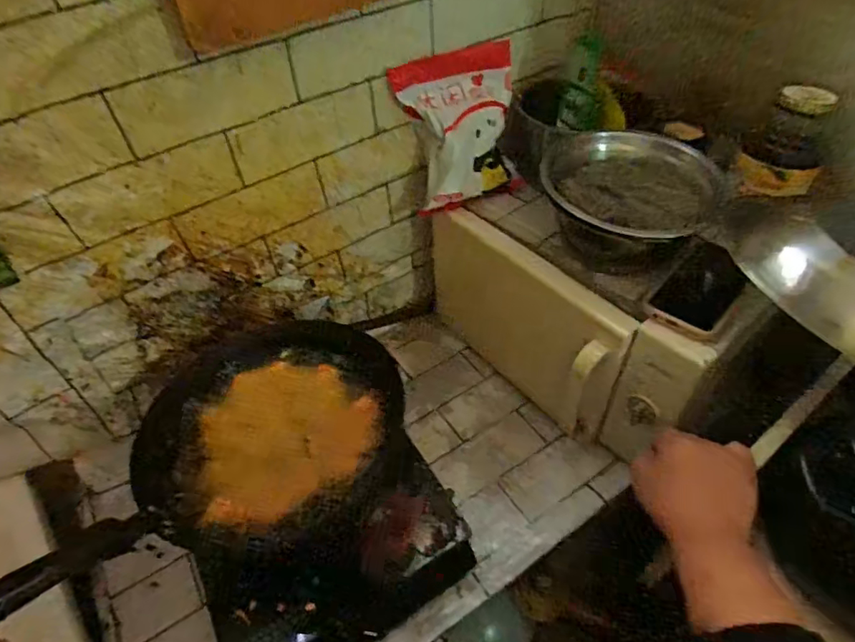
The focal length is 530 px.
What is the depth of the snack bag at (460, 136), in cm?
74.0
